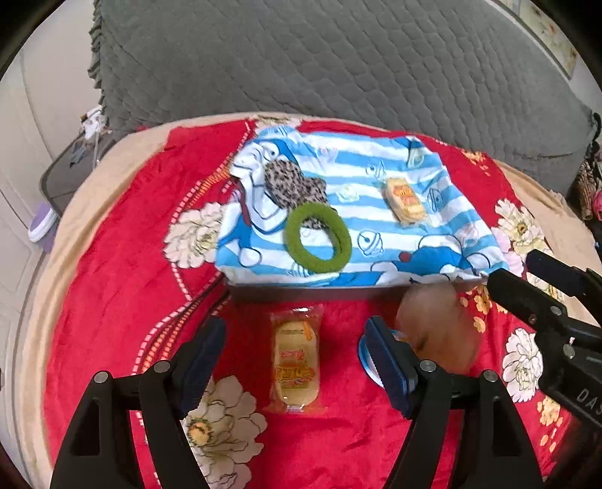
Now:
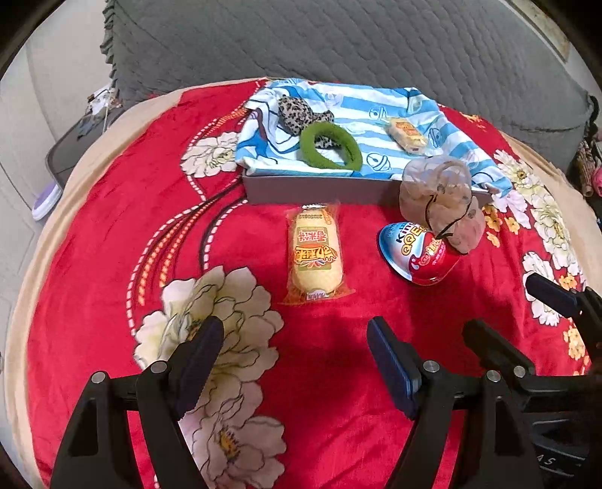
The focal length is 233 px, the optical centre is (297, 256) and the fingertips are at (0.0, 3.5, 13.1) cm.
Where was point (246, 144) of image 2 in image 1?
[227, 240]
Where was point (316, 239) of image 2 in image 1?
[296, 358]
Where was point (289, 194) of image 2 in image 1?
[272, 297]
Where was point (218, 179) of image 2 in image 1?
[202, 273]
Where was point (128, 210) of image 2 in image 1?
[117, 298]
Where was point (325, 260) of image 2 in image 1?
[303, 379]
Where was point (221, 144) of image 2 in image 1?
[205, 220]
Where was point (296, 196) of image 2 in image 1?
[280, 298]
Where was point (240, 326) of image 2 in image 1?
[231, 428]
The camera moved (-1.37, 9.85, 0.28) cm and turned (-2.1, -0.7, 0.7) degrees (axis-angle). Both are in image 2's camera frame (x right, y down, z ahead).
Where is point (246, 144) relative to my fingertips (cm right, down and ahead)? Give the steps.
Same point in image 1: (227, 240)
Lens distortion: too large to triangulate
Depth by eye ≈ 22.8 cm
Right of the camera ≈ -5.6 cm
Down from the camera ≈ -12.1 cm
Offset = (right, down, depth) - fingertips = (-5.6, -12.1, 22.8) - (0.0, 3.5, 13.1) = (-5.6, -15.6, 9.7) cm
Would closing now pinch that exact spot? no
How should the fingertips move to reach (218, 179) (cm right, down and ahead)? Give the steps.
Same point in image 1: (202, 273)
Lens distortion: too large to triangulate
Depth by eye ≈ 24.4 cm
Right of the camera ≈ -9.0 cm
Down from the camera ≈ -8.8 cm
Offset = (right, down, depth) - fingertips = (-9.0, -8.8, 24.4) - (0.0, 3.5, 13.1) = (-9.0, -12.3, 11.3) cm
Would closing now pinch that exact spot? no
